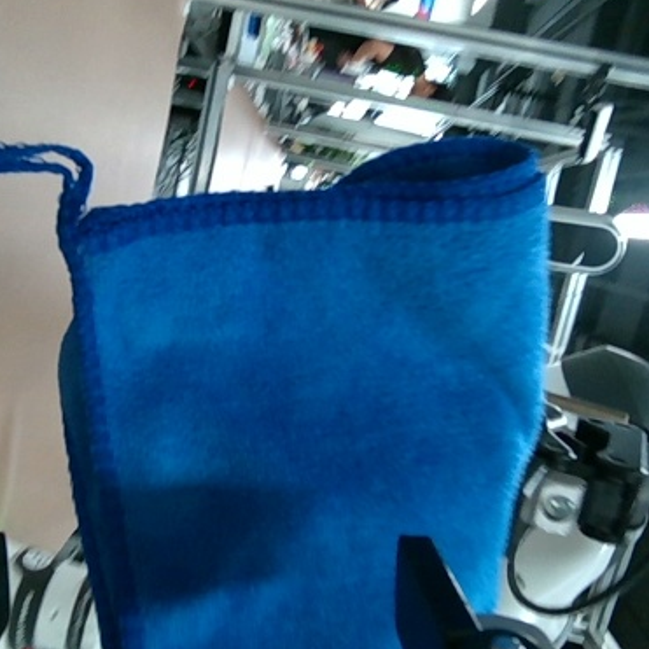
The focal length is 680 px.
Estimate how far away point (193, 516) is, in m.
0.16
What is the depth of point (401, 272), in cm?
16.5
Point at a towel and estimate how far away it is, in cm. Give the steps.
Position in the image: (303, 373)
Edges: (67, 440), (534, 433)
Size in the image = √((534 - 67)² + (440 - 433)²) = 467 px
Actual size ≈ 11.5 cm
Depth = focal length · actual size / size in the image = 680 · 11.5 / 467 = 16.7 cm
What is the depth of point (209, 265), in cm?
16.2
